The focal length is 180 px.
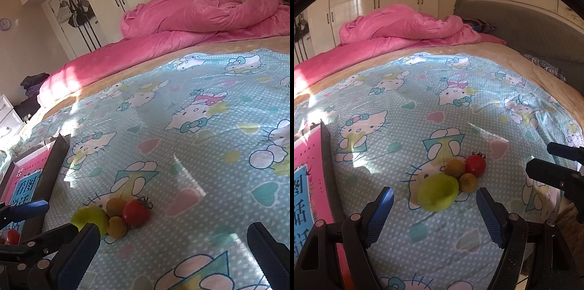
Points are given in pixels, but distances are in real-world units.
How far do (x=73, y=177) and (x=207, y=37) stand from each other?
0.69 metres

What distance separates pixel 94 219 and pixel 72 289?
0.12 metres

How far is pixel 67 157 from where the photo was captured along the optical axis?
351mm

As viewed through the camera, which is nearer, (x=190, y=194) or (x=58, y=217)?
(x=190, y=194)

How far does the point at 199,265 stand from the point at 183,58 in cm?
47.6

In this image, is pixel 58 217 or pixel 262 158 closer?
pixel 262 158

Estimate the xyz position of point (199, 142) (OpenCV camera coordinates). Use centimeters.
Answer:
(6.8, -0.4, 22.4)

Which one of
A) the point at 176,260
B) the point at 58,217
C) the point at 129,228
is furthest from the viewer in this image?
the point at 58,217

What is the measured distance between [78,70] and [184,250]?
88.3 cm

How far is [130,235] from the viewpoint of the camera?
17.3cm

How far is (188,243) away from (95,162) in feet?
0.67

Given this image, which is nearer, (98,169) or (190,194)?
(190,194)

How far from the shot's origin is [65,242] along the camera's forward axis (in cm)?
12.5

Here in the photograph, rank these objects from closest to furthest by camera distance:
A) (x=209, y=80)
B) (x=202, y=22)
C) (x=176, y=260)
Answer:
1. (x=176, y=260)
2. (x=209, y=80)
3. (x=202, y=22)

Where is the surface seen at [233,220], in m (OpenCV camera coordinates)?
(0.073, 0.062, 0.130)

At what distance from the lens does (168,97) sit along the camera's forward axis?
0.35m

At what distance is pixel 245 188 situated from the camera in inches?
5.79

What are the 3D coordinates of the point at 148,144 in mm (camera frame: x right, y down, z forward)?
(6, -1, 268)

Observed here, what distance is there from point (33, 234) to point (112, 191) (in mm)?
151

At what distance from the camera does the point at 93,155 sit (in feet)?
1.03

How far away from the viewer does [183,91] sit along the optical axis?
35.0cm

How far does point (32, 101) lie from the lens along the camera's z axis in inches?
65.55

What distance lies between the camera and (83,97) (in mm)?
610
